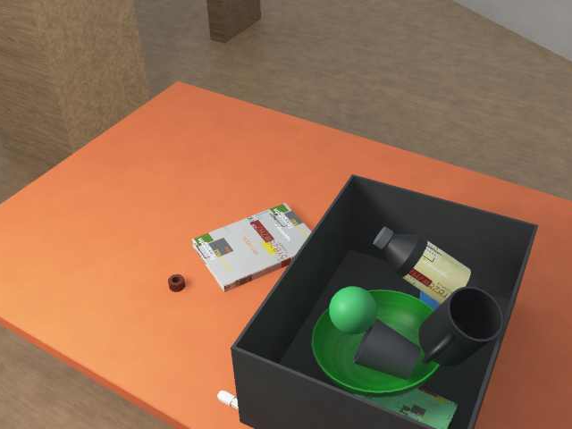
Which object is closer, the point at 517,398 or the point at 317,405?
the point at 317,405

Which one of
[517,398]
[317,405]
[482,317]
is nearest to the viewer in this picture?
[317,405]

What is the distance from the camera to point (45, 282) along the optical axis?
1157 millimetres

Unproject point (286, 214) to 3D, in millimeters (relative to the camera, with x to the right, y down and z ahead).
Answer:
(1, -1, 1259)

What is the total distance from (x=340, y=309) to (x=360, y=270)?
0.273m

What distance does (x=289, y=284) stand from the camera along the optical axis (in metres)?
0.950

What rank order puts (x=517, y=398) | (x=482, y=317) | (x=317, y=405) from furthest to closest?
(x=517, y=398), (x=482, y=317), (x=317, y=405)

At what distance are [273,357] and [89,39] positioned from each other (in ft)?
5.936

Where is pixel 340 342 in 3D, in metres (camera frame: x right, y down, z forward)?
(0.084, 0.195, 1.001)

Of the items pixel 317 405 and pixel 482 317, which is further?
pixel 482 317

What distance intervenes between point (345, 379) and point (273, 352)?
11.2cm

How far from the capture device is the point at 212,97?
1.629 m

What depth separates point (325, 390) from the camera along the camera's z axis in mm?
785

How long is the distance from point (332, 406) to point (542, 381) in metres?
0.372

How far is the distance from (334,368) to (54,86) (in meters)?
1.781

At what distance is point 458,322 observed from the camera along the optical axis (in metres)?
0.927

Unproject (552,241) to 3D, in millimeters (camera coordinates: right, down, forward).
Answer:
(487, 50, 1207)

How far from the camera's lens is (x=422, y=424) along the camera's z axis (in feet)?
2.431

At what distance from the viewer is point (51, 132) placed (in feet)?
8.276

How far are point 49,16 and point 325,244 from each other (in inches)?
63.69

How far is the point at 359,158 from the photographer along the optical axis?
1418mm

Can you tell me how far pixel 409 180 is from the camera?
4.451 ft
